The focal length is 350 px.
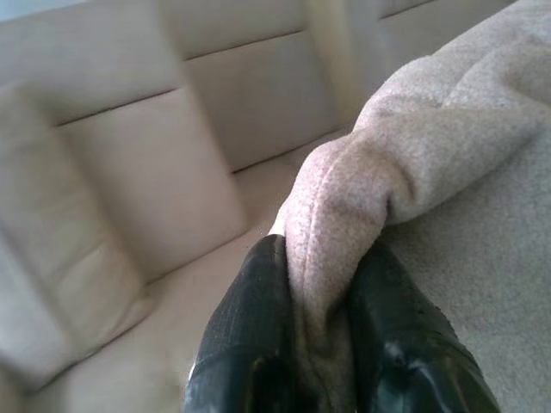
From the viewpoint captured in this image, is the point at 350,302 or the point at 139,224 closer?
the point at 350,302

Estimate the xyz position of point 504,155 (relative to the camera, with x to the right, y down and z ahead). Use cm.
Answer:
(5.2, -1.3, 7.8)

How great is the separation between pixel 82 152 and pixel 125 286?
320mm

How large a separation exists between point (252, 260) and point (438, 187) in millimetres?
41

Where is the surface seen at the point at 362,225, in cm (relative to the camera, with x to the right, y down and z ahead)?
(1.7, 0.3, 6.8)

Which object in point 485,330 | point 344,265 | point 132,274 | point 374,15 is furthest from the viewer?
point 374,15

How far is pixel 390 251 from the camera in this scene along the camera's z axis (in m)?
0.073

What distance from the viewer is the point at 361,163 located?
0.069 m

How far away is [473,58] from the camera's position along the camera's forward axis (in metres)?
0.103

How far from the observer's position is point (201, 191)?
2.895 feet

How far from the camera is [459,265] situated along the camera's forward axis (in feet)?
0.293

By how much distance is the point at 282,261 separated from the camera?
7.3 cm

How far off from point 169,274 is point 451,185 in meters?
0.873

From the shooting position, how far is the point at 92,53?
0.782 metres

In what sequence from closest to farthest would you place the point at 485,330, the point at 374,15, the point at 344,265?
the point at 344,265 → the point at 485,330 → the point at 374,15

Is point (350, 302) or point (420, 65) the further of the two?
point (420, 65)

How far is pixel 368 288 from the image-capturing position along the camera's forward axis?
2.51 inches

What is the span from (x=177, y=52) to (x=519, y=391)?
3.036ft

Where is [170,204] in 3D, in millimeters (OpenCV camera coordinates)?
(-257, -17, 854)

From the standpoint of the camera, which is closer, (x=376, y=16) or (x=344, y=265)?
(x=344, y=265)

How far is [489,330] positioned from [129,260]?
0.804 meters

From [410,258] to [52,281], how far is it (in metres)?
0.728

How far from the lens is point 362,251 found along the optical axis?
0.069 metres
